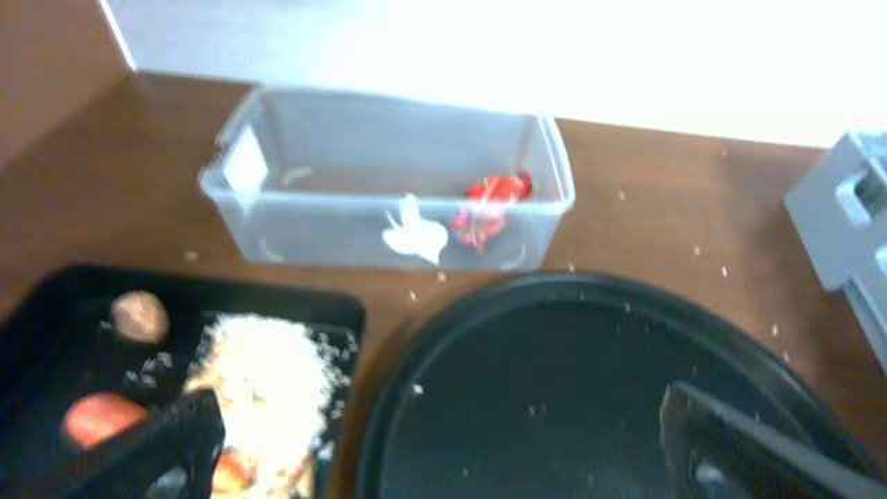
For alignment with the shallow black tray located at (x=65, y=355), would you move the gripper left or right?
left
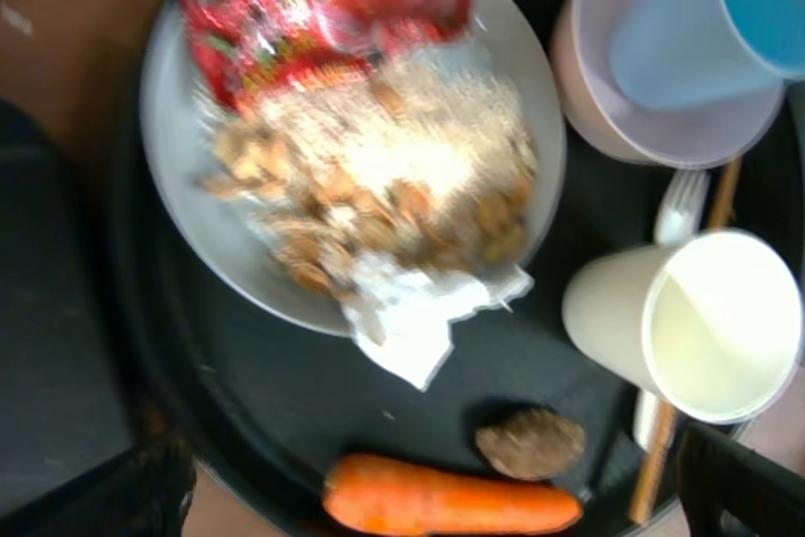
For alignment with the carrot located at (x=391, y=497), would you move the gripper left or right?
left
